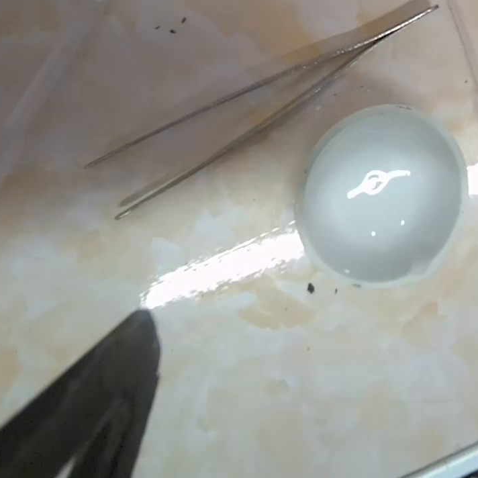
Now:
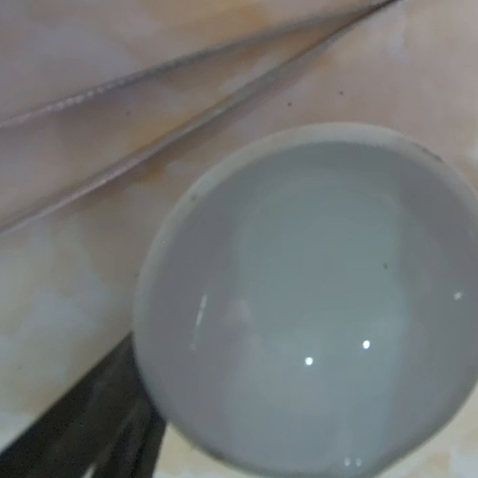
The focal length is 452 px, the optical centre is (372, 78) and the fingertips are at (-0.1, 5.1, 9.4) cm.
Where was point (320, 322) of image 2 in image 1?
[382, 209]
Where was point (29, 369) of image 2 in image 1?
[191, 264]
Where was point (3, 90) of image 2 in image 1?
[183, 98]
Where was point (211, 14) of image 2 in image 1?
[293, 50]
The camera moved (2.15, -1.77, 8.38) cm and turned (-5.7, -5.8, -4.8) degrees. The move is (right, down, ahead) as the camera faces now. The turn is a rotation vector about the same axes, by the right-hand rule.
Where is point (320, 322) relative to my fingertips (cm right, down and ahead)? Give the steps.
In image 1: (382, 209)
Lens distortion: small
Corrected for the turn = (382, 209) rotated by (5.7, 5.8, 4.8) degrees = (418, 164)
Shift in y = 164 − 322 = -158 px
Pixels from centre = 164 − 78 = 86 px
Depth = (focal length × move down − pixels from centre × move ahead) / shift = (452 × (-1.77) − 86 × 8.38) / (-158) = (-800.04 − 720.68) / (-158) = -1520.72 / (-158) = 9.6 cm
Right of the camera ≈ -1.1 cm
Down from the camera ≈ 4.9 cm
From the fingertips = (right, down, depth) − fingertips = (-1.1, 4.9, 9.6) − (-0.1, 5.1, 9.4) = (-1.0, -0.2, 0.2) cm
If I closed now, would that point be between the fingertips? yes
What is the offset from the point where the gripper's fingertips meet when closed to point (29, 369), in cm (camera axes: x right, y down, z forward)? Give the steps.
In image 1: (191, 264)
Lens distortion: small
Corrected for the turn = (191, 264) rotated by (5.7, 5.8, 4.8) degrees = (235, 195)
Shift in x = 235 − 29 = 206 px
Pixels from centre = 235 − 372 = -137 px
Depth = (focal length × move right − pixels from centre × move ahead) / shift = (452 × 2.15 − (-137) × 8.38) / 206 = (971.8 − (-1148.06)) / 206 = 2119.86 / 206 = 10.3 cm
Right of the camera ≈ -7.8 cm
Down from the camera ≈ 6.2 cm
From the fingertips = (right, down, depth) − fingertips = (-7.8, 6.2, 10.3) − (-0.1, 5.1, 9.4) = (-7.7, 1.1, 0.9) cm
If I closed now, would that point be between the fingertips? no
